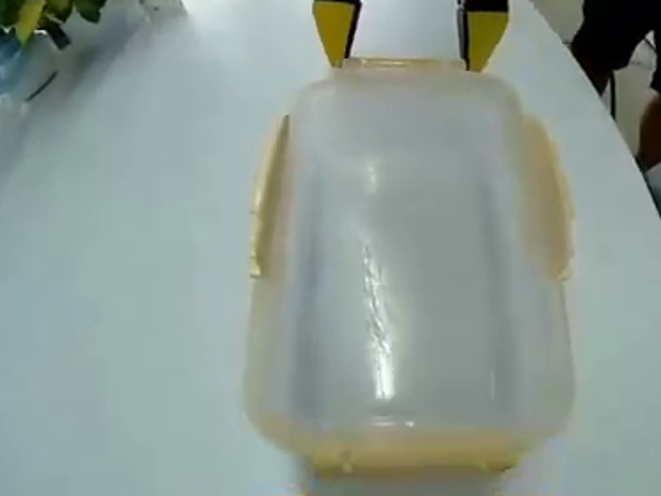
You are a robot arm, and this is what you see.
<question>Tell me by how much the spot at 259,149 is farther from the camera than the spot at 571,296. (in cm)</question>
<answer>approximately 7.8 centimeters</answer>
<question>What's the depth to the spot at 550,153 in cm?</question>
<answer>approximately 22.4 centimeters</answer>
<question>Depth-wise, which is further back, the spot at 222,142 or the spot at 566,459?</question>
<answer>the spot at 222,142</answer>
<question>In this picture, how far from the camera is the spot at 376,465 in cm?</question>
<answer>approximately 15.3 centimeters</answer>
